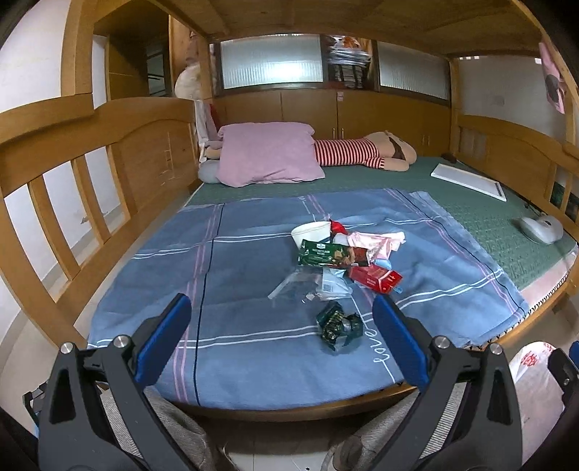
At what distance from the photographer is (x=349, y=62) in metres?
1.31

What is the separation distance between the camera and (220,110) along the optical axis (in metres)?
1.31

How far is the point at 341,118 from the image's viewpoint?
4.511 feet

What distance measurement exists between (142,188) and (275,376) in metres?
0.66

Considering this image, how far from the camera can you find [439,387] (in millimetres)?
45

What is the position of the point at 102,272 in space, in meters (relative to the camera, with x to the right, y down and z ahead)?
(-0.458, 0.094, 0.402)

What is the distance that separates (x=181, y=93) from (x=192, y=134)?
527 mm

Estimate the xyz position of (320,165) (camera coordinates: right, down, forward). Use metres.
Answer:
(0.169, -0.378, 1.157)

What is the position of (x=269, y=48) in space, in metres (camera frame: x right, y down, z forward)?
(-0.129, -1.309, 1.152)

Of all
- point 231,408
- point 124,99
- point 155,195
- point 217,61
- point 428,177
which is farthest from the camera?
point 217,61

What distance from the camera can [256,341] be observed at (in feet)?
1.08

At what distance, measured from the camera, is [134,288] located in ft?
1.40

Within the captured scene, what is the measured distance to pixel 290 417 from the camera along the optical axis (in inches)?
10.18

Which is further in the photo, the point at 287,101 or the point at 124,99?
the point at 287,101

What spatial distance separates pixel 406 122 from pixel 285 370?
1.76 meters

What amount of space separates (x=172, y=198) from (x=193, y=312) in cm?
59.3

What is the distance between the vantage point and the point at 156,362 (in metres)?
0.07

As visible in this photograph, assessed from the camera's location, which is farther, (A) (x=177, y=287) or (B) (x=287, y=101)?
(B) (x=287, y=101)

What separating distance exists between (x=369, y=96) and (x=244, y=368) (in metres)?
1.68

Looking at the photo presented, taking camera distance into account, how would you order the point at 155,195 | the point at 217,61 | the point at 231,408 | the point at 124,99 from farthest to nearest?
the point at 217,61 > the point at 155,195 > the point at 124,99 > the point at 231,408

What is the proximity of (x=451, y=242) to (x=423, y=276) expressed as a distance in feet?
0.66

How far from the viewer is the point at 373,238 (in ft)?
1.46

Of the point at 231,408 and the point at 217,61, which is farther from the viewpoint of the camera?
the point at 217,61
